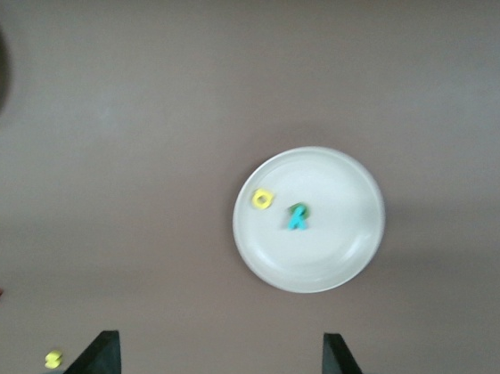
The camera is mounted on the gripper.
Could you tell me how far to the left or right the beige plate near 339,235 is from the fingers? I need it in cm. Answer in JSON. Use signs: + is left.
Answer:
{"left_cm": -14.2}
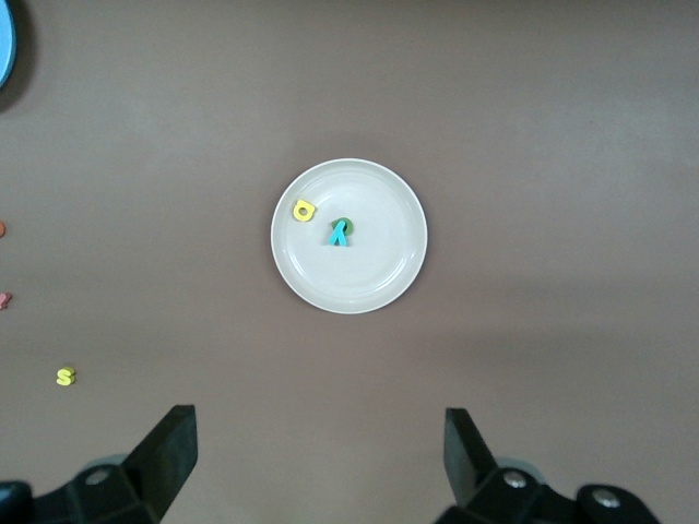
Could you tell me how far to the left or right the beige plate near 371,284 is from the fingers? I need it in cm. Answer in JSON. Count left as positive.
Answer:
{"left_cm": -4.1}
